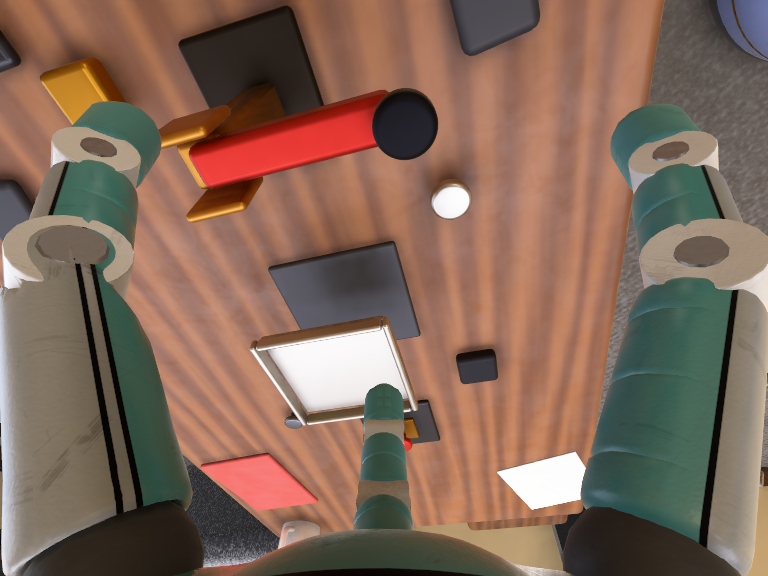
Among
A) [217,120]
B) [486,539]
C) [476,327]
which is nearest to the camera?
[217,120]

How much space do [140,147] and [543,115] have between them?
1.014 ft

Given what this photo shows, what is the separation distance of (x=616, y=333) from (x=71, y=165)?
1.785 metres

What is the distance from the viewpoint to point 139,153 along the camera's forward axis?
0.097m

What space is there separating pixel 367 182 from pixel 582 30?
0.196 metres

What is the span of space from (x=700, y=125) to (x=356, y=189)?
1.164m

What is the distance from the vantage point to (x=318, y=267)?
40.7 centimetres

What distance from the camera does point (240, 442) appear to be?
0.650 meters

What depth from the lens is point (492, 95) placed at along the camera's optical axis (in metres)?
0.308

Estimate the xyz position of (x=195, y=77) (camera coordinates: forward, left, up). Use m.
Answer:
(0.294, 0.143, 0.159)

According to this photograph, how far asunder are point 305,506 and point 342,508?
77mm

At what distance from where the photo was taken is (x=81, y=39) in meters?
0.287

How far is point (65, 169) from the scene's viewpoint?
0.079 m

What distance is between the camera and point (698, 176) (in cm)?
7.8

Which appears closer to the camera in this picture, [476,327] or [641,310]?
[641,310]

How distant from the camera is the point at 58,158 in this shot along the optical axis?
81 mm

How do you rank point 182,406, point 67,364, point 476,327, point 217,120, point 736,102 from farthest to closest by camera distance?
point 736,102 → point 182,406 → point 476,327 → point 217,120 → point 67,364

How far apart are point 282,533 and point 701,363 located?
36.57 inches

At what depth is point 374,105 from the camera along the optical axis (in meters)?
0.185

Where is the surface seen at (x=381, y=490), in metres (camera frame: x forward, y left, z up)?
(0.131, 0.001, -0.068)

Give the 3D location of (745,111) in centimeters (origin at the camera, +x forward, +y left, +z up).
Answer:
(102.0, -94.9, 46.4)

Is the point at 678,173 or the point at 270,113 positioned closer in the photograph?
the point at 678,173

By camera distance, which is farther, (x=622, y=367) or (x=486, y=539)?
(x=486, y=539)
